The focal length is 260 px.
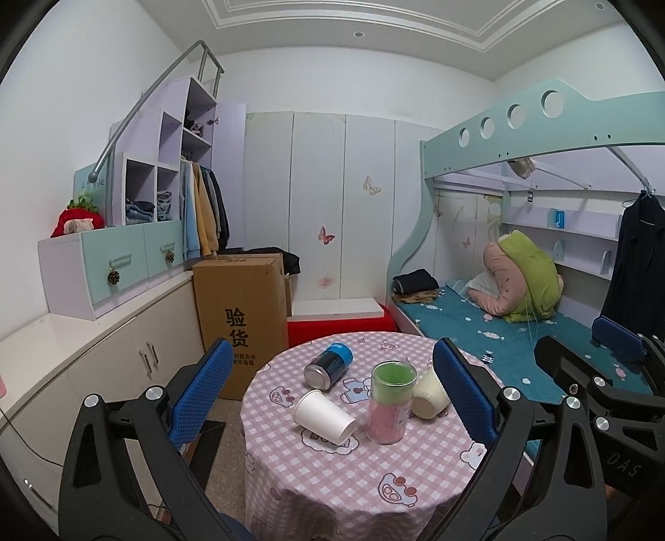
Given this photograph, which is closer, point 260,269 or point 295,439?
point 295,439

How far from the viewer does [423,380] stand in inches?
16.19

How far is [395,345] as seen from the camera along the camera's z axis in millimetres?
666

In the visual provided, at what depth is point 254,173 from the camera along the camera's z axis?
5.682ft

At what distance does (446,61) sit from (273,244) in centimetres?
237.2

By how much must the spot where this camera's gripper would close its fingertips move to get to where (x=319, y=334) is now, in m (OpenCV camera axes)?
(-0.088, 0.396, 1.484)

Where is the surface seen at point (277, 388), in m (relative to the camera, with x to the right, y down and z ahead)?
(-0.117, 0.255, 0.488)

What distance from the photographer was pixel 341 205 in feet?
6.08

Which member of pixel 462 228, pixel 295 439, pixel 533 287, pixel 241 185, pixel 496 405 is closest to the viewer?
pixel 496 405

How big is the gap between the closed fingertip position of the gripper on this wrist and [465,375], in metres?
0.07

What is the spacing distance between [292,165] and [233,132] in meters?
0.52

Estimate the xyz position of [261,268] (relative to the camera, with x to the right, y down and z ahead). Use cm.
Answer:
(-33.1, 0.1, 115.3)

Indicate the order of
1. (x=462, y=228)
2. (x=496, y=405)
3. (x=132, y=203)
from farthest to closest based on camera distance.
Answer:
(x=462, y=228), (x=132, y=203), (x=496, y=405)

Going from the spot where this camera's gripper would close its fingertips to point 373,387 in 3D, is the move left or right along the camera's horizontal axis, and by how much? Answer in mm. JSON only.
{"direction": "right", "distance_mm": 59}

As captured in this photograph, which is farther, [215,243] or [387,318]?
[387,318]

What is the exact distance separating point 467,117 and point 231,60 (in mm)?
2160

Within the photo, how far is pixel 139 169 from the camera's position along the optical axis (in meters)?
0.89

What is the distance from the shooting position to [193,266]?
112.9 centimetres

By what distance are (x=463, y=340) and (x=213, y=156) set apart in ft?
6.56

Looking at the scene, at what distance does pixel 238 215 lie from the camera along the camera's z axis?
5.638 feet

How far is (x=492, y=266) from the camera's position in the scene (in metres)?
1.56

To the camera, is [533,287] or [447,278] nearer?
[533,287]

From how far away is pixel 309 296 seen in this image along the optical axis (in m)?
1.96

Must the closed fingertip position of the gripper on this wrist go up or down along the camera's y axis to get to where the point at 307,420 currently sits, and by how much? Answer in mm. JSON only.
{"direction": "down", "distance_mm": 206}

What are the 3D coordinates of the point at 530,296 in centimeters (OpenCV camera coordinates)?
(125.7, 18.1, 125.9)

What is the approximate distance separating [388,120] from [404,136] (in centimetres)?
18.2
